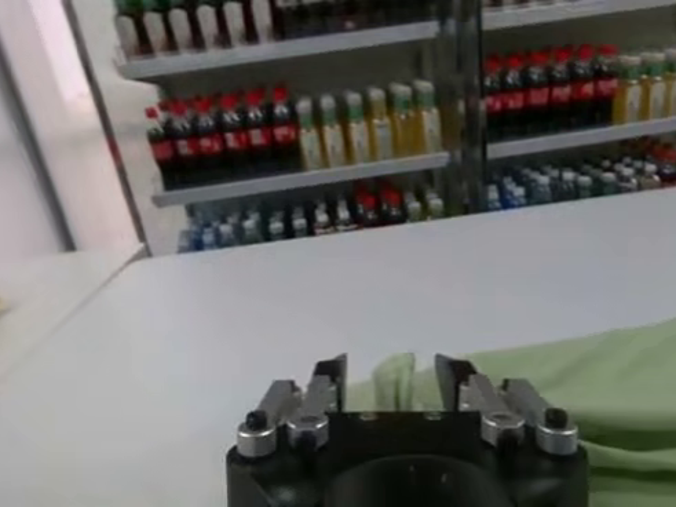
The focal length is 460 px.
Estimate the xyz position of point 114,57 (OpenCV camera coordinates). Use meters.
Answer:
(-0.631, -0.556, 1.326)

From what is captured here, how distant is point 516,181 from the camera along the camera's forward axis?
4.988 feet

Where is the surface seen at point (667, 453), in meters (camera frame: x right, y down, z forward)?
(0.167, 0.102, 0.217)

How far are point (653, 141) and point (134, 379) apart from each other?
5.936 feet

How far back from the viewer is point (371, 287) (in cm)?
44.3

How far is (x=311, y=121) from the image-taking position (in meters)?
1.341

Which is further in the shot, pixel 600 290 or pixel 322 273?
pixel 322 273

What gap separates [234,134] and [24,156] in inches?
47.09

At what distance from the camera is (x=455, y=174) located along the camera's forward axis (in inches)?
52.75

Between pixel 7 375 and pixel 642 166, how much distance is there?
1.690 metres

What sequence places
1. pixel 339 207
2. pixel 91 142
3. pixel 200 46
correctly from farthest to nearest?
1. pixel 91 142
2. pixel 339 207
3. pixel 200 46

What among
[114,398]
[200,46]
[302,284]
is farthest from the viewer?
[200,46]

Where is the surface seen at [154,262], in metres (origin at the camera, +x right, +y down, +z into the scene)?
(-0.235, 0.012, 0.598)

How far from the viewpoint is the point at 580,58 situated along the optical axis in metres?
1.312

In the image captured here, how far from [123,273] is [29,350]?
0.164 metres

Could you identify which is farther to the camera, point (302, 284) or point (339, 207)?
point (339, 207)

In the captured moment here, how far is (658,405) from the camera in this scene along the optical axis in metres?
0.241

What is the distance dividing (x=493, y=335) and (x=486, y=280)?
9.1 cm

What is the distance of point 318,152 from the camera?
1.358 meters

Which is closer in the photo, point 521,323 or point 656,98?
point 521,323

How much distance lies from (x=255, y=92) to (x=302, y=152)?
8.51 inches

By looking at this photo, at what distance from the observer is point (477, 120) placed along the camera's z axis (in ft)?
3.999

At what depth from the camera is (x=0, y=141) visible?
1929 millimetres
